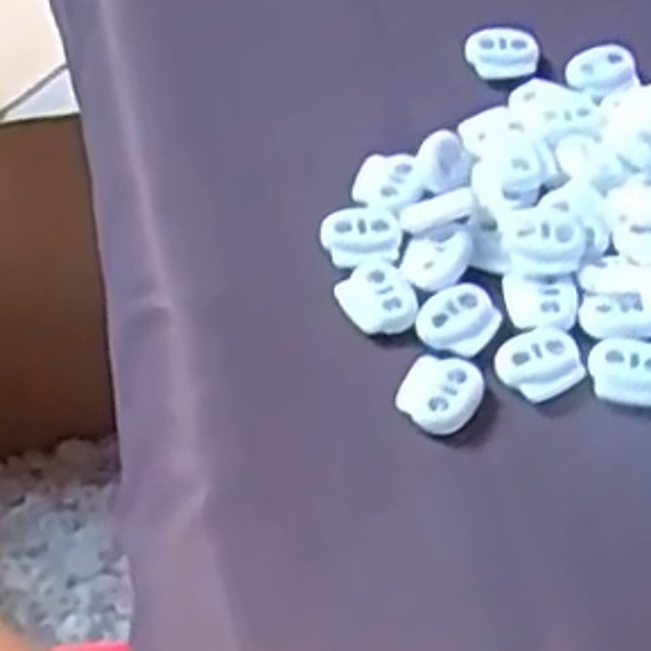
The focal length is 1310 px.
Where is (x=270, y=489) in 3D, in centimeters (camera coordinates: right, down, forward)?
(-1.3, 4.0, 31.6)

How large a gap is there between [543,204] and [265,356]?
0.088 m

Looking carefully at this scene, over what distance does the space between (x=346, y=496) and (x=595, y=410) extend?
69 millimetres

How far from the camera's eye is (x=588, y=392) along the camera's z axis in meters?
0.333

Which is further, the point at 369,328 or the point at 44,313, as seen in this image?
the point at 44,313

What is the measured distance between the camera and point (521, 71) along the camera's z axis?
0.411 meters

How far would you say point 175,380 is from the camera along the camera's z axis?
0.338m

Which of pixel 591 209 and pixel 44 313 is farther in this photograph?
pixel 44 313

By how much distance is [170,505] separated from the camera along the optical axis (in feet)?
1.029

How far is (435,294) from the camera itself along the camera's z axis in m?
0.347

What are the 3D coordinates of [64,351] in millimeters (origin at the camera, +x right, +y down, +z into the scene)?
(-164, 17, 828)

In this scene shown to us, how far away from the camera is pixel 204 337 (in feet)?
1.138

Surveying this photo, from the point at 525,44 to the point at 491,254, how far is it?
8.7 centimetres

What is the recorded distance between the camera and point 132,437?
1.091 ft

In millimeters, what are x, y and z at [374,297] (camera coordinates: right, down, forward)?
(13, -7, 349)

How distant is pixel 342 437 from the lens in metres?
0.324

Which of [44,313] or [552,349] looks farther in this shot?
[44,313]

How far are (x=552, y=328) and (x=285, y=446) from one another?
0.254 feet

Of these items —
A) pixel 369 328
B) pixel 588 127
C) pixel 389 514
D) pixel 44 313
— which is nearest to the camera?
pixel 389 514

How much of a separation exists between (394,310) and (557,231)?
0.163ft

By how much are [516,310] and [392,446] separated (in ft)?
0.174

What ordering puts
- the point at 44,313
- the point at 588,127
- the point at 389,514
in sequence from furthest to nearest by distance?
the point at 44,313 > the point at 588,127 > the point at 389,514

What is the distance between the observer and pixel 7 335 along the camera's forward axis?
2.654ft
